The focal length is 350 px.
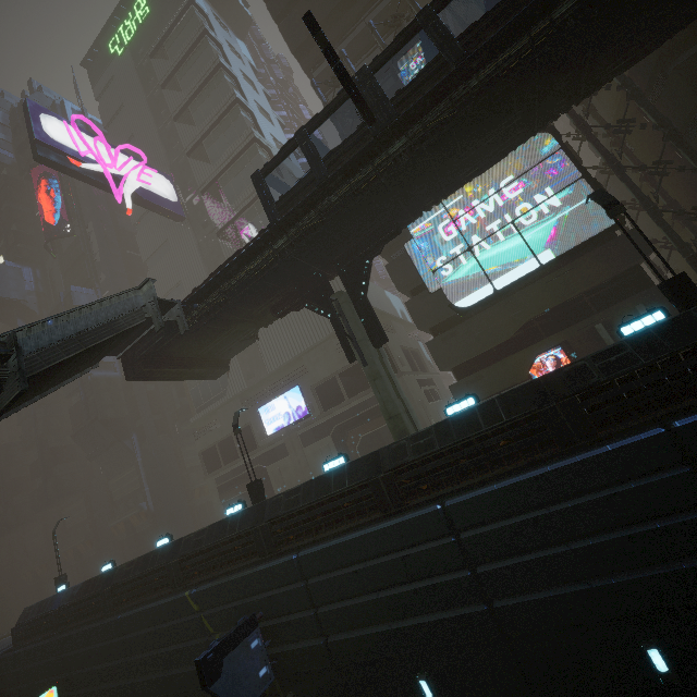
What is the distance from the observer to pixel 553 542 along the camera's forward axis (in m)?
9.19

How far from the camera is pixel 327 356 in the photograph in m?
30.4

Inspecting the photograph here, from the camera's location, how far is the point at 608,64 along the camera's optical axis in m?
12.9

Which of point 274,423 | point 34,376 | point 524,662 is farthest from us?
point 274,423

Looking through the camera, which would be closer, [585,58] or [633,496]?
[633,496]

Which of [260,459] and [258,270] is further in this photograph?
[260,459]

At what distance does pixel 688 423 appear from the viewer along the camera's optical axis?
26.5 feet

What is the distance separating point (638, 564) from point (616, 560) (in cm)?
42

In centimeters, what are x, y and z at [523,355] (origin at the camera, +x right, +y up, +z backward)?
(970, -39, -1934)

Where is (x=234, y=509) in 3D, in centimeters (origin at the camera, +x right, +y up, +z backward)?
(-558, -787, -1708)

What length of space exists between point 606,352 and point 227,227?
3723 cm

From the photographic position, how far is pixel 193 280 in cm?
3922

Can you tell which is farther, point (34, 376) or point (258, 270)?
point (258, 270)

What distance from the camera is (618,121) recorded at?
1850cm

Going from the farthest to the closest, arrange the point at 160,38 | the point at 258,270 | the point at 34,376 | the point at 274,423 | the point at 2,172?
1. the point at 2,172
2. the point at 160,38
3. the point at 274,423
4. the point at 258,270
5. the point at 34,376

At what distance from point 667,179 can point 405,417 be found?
76.8 ft

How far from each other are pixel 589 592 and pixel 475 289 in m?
15.3

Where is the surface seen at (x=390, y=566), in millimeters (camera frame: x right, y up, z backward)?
(1337, -6961, -11109)

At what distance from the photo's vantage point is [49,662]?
19953 mm

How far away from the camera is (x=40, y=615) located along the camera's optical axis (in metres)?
22.0

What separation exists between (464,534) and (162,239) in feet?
149

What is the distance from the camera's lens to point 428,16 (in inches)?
487

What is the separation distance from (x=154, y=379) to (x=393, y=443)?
1492 cm
